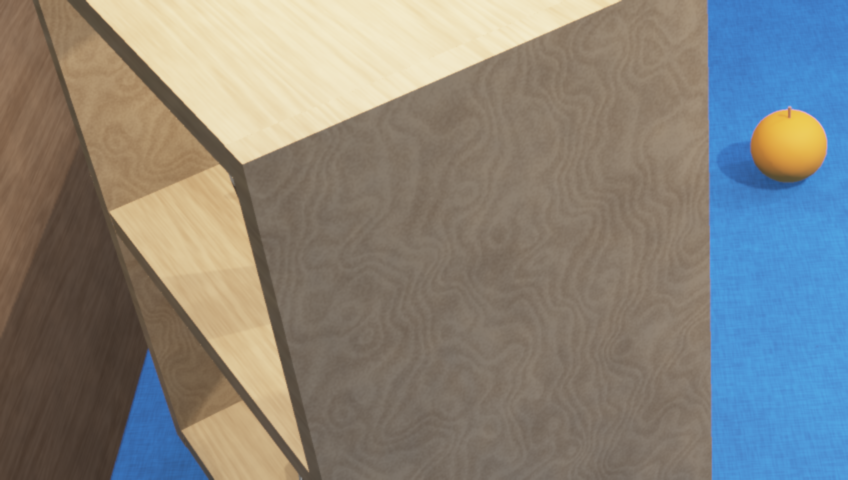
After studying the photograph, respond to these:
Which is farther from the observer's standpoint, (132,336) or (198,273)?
(132,336)

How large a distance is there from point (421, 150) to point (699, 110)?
0.537ft

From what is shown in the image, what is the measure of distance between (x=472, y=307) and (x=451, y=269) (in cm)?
3.0

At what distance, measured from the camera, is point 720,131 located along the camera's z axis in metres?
1.301

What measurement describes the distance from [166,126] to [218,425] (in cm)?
24.7

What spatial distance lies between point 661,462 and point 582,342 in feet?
0.438

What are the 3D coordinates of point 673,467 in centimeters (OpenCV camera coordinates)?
(14.9, 13.6, 86.7)

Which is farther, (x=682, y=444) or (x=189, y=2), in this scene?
(x=682, y=444)

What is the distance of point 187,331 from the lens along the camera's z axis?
1.020 metres

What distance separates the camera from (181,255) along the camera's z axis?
89.1 cm

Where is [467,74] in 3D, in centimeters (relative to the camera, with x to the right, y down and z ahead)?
(1.9, -7.3, 63.5)

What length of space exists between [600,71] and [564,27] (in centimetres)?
3.6

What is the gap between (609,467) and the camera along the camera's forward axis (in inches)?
32.79

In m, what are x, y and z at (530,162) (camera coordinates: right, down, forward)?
(0.050, -0.036, 0.681)

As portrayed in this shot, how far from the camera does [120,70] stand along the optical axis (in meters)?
0.893

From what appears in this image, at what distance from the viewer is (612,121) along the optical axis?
0.696 metres

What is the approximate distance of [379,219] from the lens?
0.649 metres

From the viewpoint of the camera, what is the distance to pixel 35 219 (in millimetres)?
1547

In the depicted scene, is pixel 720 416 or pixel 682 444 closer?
pixel 682 444

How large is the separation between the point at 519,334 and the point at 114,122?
322 millimetres

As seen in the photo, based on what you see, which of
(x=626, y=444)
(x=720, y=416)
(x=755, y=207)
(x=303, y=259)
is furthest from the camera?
(x=755, y=207)

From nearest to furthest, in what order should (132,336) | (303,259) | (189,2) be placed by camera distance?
(303,259)
(189,2)
(132,336)

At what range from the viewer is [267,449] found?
1.035 metres
